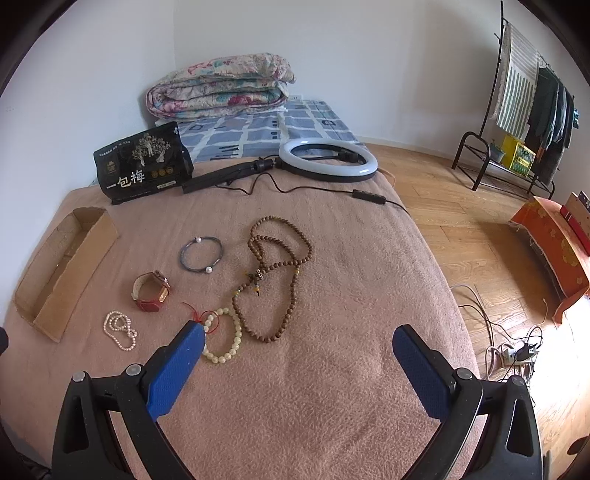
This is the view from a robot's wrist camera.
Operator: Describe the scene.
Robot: A bed with a pinkish-brown cover holds several bracelets, a long bead necklace, a watch, an open box, a black packet and a ring light. A folded floral quilt lies at the far end, and a clothes rack stands on the wooden floor to the right. Two dark gripper jaws with blue pads reach in from the bottom of the picture.
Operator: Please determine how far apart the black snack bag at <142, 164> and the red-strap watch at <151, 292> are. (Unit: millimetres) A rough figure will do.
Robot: The distance is about 312 mm.
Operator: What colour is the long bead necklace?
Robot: The long bead necklace is brown.
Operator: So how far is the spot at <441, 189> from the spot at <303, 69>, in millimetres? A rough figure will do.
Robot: About 1190 mm, straight-line.
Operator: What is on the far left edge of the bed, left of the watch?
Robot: An open cardboard box
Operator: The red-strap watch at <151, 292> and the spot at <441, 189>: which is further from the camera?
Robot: The spot at <441, 189>, it's more distant.
